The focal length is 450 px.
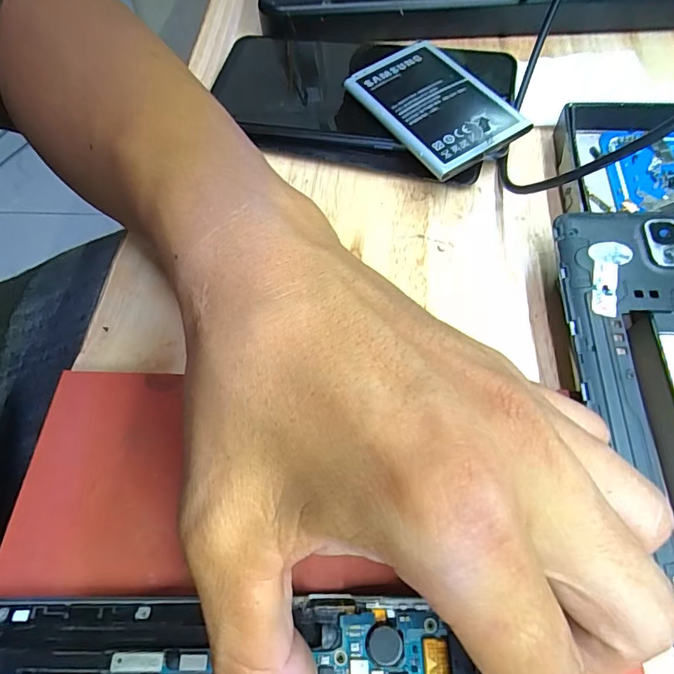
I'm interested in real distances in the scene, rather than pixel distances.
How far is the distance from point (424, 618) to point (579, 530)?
6.0 centimetres

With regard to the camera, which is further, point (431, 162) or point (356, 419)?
point (431, 162)

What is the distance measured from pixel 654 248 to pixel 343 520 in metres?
0.16

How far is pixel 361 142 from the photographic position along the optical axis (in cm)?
21.8

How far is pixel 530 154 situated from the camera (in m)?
0.23

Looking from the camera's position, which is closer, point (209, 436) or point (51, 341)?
point (209, 436)

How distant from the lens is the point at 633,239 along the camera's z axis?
0.551 ft

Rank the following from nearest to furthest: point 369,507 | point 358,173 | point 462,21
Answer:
point 369,507, point 358,173, point 462,21

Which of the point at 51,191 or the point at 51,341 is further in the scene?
the point at 51,191

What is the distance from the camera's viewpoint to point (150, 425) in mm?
161

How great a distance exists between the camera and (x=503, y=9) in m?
0.25

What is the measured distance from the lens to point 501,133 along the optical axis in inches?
7.91

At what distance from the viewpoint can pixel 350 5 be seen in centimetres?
25.7

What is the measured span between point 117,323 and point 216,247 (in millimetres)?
98

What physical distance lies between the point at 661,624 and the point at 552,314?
116 millimetres

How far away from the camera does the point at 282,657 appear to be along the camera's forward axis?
0.10 meters

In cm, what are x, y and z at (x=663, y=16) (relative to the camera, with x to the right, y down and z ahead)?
(19.0, -18.7, 26.2)

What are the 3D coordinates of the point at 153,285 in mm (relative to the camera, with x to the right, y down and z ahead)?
(-81, -23, 197)

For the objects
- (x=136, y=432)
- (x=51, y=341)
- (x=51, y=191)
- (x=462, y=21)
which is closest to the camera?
(x=136, y=432)

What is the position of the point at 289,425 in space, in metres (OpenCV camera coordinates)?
(-0.010, 0.018, 0.092)

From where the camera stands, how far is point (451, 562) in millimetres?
75

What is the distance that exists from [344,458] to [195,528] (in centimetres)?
3.8

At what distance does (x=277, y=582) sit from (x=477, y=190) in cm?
18.5
